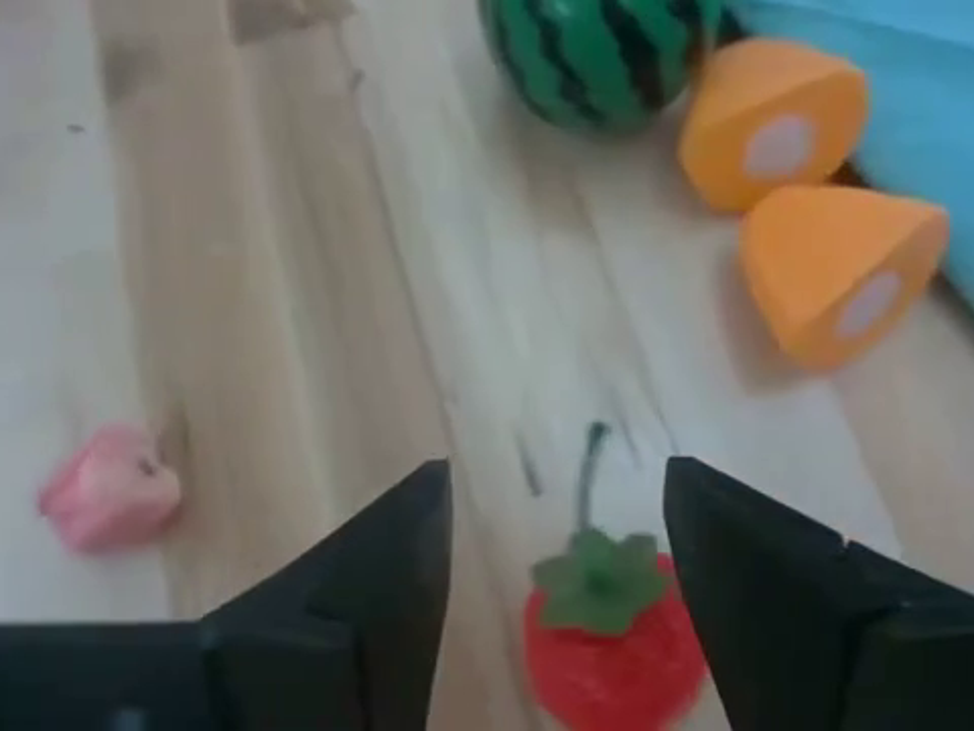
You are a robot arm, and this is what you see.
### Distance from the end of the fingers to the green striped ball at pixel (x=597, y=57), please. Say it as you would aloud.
One hundred five millimetres

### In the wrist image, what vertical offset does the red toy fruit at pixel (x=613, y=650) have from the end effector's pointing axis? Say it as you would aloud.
Down: thirty-six millimetres

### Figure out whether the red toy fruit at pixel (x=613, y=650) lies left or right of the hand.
Right

